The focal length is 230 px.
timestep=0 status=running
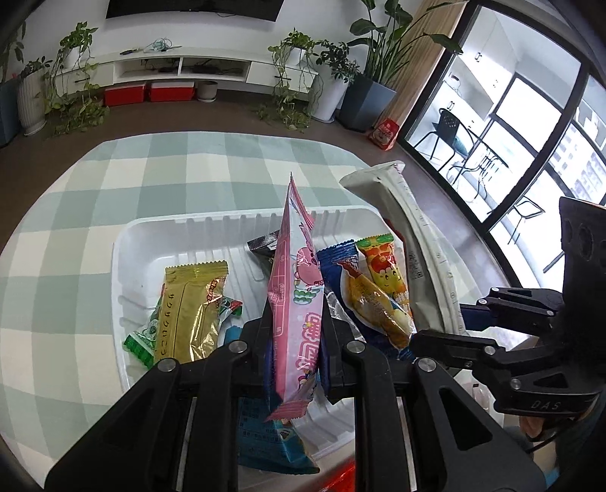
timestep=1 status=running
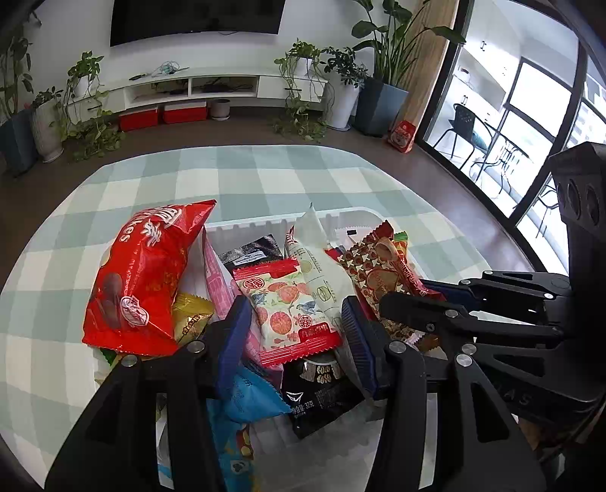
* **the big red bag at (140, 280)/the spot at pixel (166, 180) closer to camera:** The big red bag at (140, 280)
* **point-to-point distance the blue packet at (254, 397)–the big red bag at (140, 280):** 3.2 inches
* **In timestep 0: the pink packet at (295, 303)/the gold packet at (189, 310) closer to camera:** The pink packet
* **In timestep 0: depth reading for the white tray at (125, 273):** 5.2 inches
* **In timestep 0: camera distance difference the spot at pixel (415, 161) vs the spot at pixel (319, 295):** 83.3 inches
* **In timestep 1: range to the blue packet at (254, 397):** 3.7 inches
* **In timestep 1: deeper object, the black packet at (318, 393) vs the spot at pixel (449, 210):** The spot at pixel (449, 210)
